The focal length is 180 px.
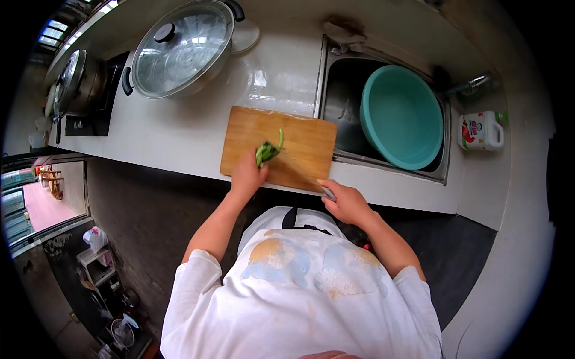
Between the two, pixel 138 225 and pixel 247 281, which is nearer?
pixel 247 281

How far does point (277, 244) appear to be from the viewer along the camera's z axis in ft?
0.935

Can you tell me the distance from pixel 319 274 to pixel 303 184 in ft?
1.008

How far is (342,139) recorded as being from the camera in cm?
69.9

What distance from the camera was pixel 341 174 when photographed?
0.505 meters

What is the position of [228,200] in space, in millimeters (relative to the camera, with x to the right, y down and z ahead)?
(-117, 46, 392)

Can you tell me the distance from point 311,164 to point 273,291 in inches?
14.18

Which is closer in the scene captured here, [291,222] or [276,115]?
[291,222]

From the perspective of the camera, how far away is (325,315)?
171 mm

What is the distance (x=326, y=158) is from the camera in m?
0.494

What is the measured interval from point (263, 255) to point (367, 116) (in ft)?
1.591

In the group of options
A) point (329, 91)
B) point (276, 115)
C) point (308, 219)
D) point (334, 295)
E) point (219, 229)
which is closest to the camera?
point (334, 295)

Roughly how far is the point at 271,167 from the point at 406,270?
0.423 m

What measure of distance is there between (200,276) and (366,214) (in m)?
0.343

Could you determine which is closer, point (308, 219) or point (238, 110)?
point (308, 219)

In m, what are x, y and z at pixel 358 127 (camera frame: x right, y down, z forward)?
(0.324, -0.221, 0.701)

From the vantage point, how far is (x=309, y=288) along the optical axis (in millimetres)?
211

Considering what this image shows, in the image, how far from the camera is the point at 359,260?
257mm

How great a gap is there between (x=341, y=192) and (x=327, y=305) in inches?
9.40

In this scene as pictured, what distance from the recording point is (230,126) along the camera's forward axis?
19.24 inches

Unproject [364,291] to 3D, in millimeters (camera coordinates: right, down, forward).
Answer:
(115, 155, 201)

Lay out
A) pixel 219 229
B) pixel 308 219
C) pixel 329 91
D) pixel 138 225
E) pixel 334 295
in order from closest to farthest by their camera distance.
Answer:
pixel 334 295, pixel 219 229, pixel 308 219, pixel 329 91, pixel 138 225

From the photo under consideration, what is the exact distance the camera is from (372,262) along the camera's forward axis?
254 mm
